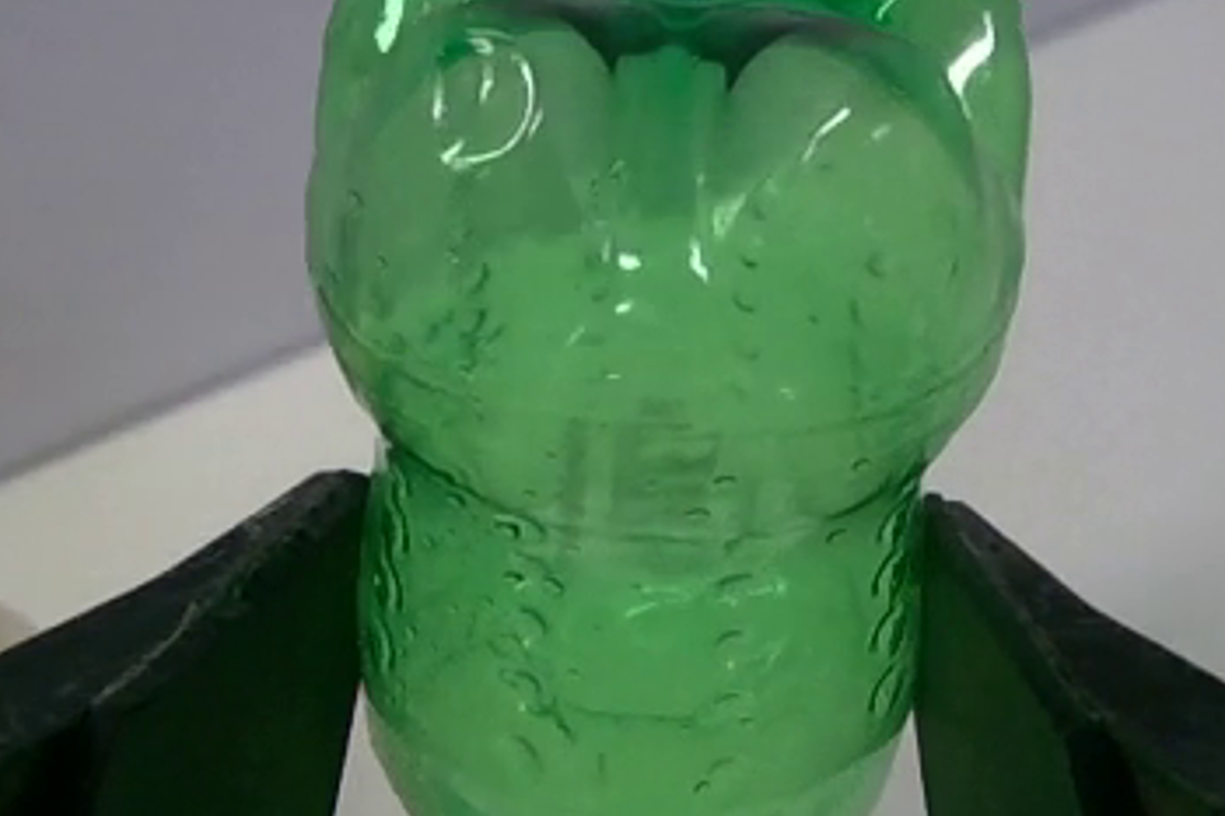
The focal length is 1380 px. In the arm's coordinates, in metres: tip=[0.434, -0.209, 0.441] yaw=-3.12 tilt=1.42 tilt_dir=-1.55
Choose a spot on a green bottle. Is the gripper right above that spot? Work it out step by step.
Green bottle: pixel (666, 386)
Going straight down, the gripper lands at: (640, 513)
Error right in the picture ≈ 0.005 m
Error up in the picture ≈ -0.009 m (measured parallel to the ground, though from here the point appears above the landing spot)
Picture right, in the arm's axes = (cos(yaw), sin(yaw)) = (cos(-3.12), sin(-3.12)) = (-1.000, -0.022)
Picture up, in the arm's axes = (-sin(yaw), cos(yaw)) = (0.022, -1.000)
Move = error right × picture right + error up × picture up = 0.005 × (-1.000, -0.022) + (-0.009) × (0.022, -1.000) = (-0.005, 0.009) m
Target = tip + move = (0.434, -0.209) + (-0.005, 0.009) = (0.429, -0.200) m
Length of the move = √((-0.005)² + 0.009²) = 0.010 m
Lined up (within 0.02 m)? 0.010 < 0.02, so yes
